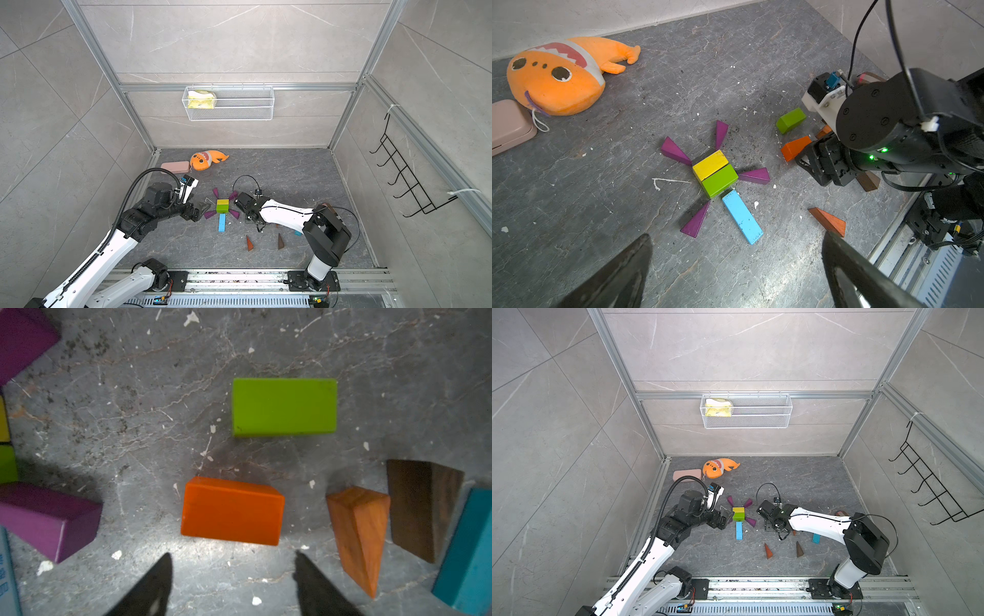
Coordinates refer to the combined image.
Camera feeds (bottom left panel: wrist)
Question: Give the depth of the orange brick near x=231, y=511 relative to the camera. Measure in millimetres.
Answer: 101 millimetres

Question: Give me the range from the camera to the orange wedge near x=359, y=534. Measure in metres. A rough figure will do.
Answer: 0.11 metres

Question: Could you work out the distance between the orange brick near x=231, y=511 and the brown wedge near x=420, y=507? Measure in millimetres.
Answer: 129 millimetres

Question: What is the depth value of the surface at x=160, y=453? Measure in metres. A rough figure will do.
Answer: 0.12 metres

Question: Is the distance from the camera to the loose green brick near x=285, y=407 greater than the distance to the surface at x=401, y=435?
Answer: No

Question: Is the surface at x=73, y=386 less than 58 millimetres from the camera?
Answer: No

